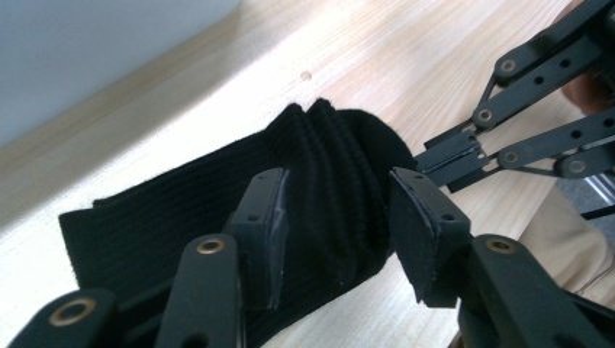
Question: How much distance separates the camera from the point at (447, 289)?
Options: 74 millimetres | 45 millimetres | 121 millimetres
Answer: 74 millimetres

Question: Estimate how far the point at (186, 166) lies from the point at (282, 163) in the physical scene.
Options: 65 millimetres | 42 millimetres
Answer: 42 millimetres

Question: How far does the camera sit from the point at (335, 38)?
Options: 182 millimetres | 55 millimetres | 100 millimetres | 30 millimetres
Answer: 182 millimetres

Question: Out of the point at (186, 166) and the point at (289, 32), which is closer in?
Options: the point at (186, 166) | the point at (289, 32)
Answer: the point at (186, 166)

